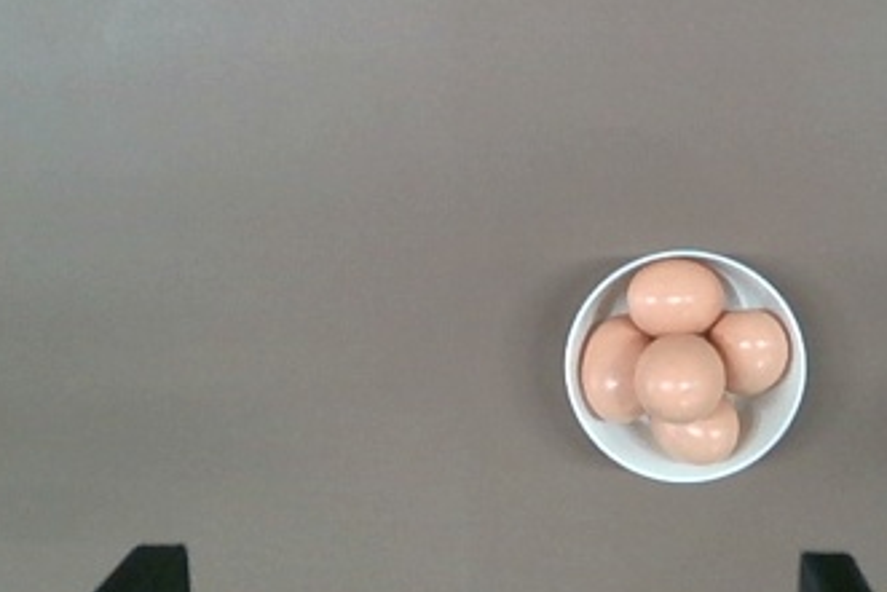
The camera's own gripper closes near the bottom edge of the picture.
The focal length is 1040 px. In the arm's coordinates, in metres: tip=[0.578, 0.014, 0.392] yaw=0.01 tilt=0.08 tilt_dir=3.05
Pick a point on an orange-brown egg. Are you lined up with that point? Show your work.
Orange-brown egg: pixel (615, 341)
Going straight down, the gripper lands at: (600, 227)
Error right in the picture ≈ 0.008 m
Error up in the picture ≈ -0.055 m
Picture right, in the arm's axes = (cos(yaw), sin(yaw)) = (cos(0.01), sin(0.01)) = (1.000, 0.010)
Picture up, in the arm's axes = (-sin(yaw), cos(yaw)) = (-0.010, 1.000)
Move = error right · picture right + error up · picture up = 0.008 · (1.000, 0.010) + (-0.055) · (-0.010, 1.000) = (0.009, -0.055) m
Target = tip + move = (0.578, 0.014) + (0.009, -0.055) = (0.587, -0.041) m
Distance to move = √(0.009² + (-0.055)²) = 0.056 m
Lined up (within 0.02 m)? 0.056 ≥ 0.02, so no
